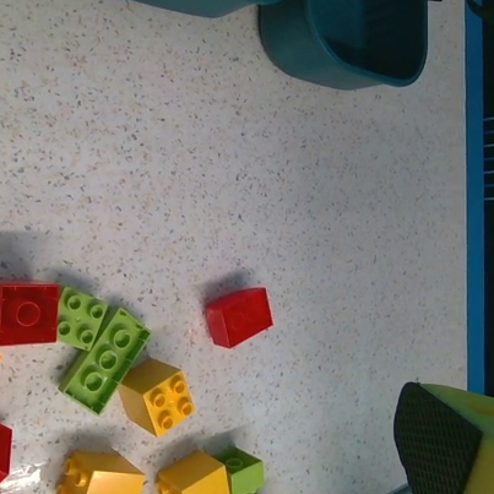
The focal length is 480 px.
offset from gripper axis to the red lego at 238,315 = Right by 4.0 cm, down by 14.6 cm.
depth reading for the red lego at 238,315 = 35.8 cm.
